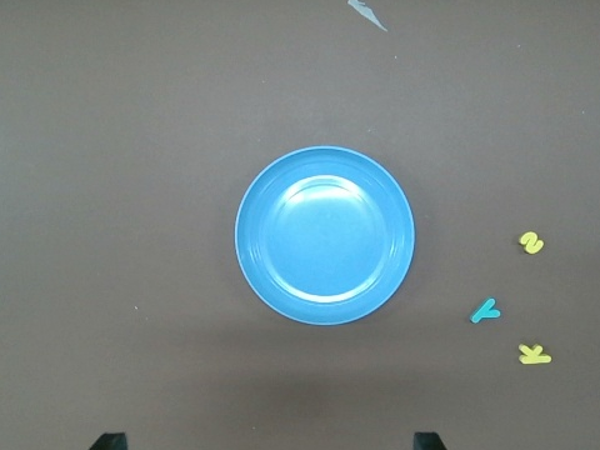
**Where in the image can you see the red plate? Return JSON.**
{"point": null}

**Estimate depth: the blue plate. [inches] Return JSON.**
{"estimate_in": 21.7}

